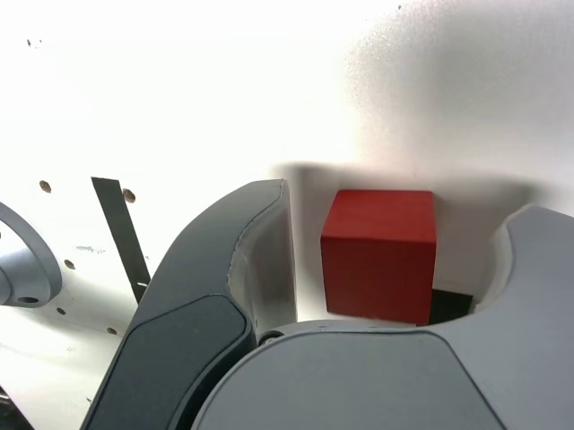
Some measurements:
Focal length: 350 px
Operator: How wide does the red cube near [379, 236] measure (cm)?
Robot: 3.9 centimetres
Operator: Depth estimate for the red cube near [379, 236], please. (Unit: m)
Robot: 0.123 metres
